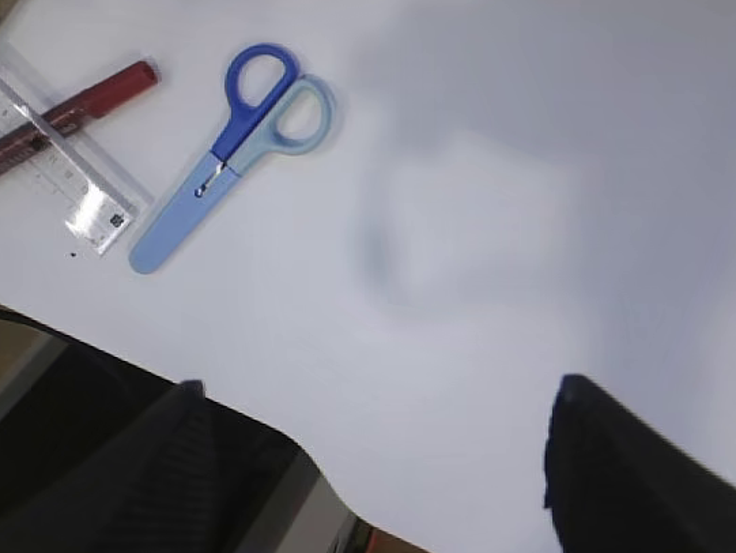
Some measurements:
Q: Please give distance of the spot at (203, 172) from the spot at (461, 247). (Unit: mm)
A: 122 millimetres
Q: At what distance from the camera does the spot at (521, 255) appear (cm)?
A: 29.5 centimetres
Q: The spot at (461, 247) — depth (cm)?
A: 29.8 centimetres
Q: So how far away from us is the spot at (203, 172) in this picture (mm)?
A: 303 millimetres
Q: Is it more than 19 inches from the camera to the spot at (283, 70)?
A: No
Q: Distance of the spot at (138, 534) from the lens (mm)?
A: 89 millimetres
